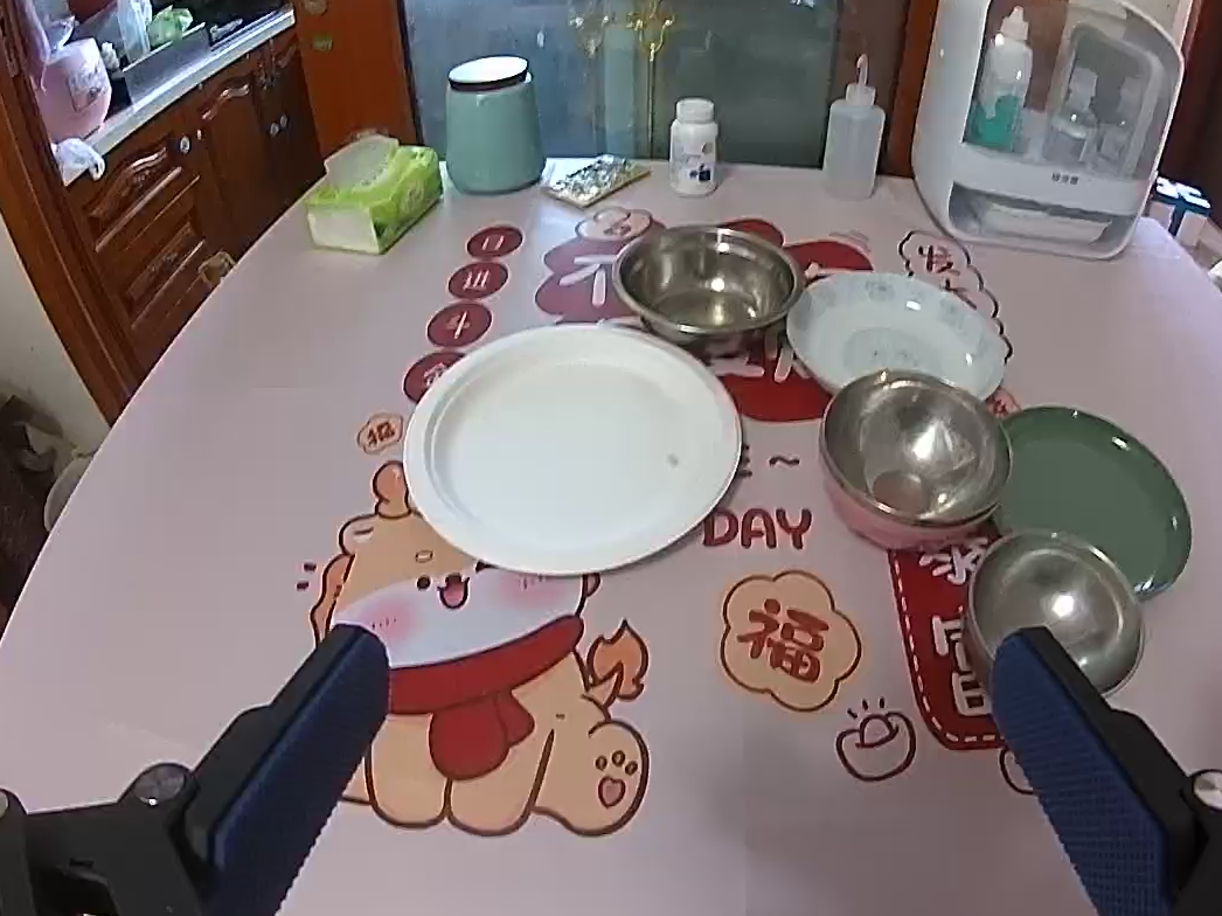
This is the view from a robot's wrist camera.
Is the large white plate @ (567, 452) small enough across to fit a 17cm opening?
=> No
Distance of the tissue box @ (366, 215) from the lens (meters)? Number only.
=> 0.644
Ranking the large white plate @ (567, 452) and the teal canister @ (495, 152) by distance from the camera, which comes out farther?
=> teal canister
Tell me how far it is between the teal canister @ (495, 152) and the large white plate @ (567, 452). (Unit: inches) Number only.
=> 16.5
